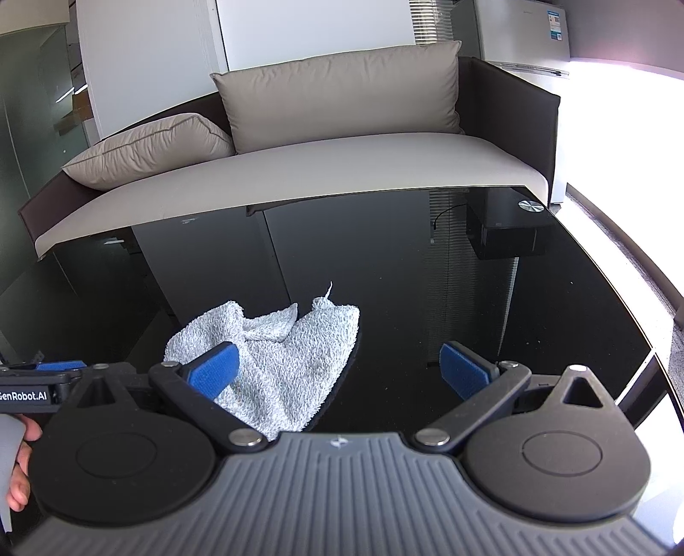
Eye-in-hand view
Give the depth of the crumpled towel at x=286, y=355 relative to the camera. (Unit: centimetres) About 24.6 centimetres.
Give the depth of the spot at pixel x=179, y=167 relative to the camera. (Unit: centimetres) About 120.3 centimetres.
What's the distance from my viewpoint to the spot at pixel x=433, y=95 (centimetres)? About 97.1 centimetres.
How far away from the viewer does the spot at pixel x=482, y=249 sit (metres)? About 0.324 metres.
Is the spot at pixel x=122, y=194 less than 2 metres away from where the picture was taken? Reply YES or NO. YES.
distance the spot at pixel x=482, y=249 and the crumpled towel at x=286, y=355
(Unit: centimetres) About 23.1 centimetres.
